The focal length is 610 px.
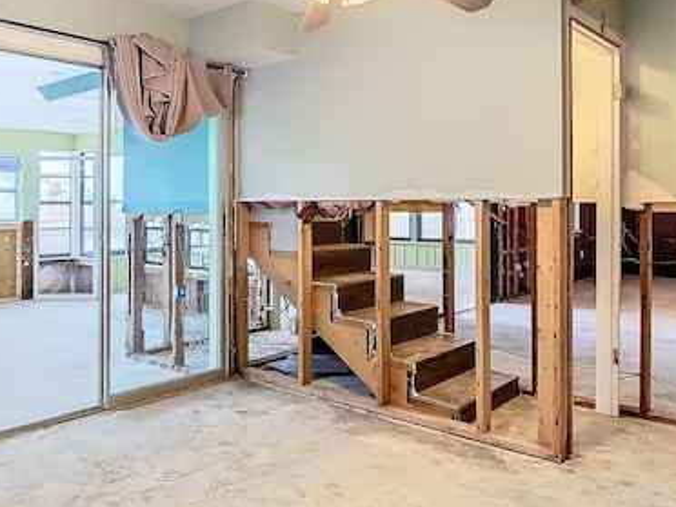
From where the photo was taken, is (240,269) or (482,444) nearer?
(482,444)

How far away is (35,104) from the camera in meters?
6.96

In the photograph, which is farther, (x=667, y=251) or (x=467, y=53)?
(x=667, y=251)

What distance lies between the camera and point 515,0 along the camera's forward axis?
3.18 m

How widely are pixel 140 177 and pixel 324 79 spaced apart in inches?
70.6

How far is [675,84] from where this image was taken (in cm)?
371

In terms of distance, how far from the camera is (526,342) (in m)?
5.88

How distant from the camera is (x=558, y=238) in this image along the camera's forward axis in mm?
3099

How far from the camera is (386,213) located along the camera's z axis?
3.80 meters

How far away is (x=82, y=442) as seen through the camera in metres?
3.22

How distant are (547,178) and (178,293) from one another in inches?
114

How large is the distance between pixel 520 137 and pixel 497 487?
1.70 meters

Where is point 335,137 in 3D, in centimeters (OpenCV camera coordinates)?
(-2, -77, 397)

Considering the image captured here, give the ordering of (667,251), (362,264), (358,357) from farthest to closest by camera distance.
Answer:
(667,251) > (362,264) > (358,357)

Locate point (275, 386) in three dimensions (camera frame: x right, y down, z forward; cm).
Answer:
(-45, 93, 431)

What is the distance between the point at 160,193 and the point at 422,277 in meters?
6.44

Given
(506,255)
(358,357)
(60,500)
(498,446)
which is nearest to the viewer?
(60,500)

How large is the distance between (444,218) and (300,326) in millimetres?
1290

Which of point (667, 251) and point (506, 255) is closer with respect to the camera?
point (506, 255)

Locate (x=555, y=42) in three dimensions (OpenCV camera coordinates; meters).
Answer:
(1.07, -1.05, 3.08)

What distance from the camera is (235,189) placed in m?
4.52

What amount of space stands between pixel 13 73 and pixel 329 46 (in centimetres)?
342

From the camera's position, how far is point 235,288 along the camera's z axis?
14.9ft
